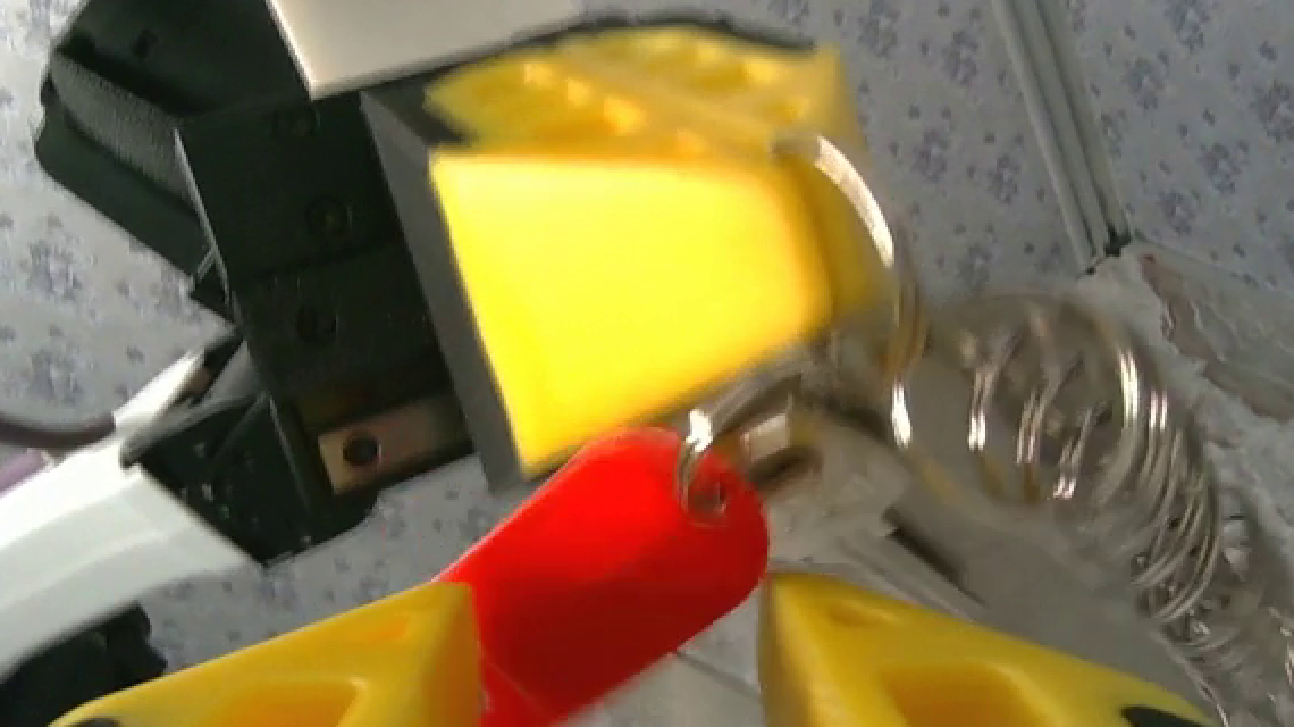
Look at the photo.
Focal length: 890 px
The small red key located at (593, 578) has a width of 2.1 centimetres.
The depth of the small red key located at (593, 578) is 8.9 centimetres.
